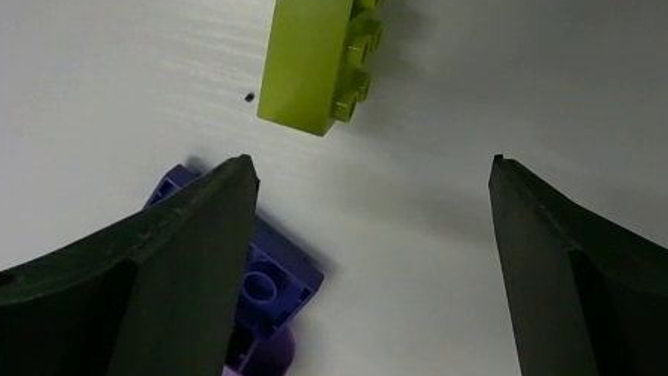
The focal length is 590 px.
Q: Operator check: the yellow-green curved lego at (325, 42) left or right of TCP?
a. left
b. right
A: a.
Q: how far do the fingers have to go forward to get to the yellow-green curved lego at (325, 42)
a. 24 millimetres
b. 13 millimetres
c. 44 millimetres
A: a.
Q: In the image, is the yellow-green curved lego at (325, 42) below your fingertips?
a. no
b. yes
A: a.
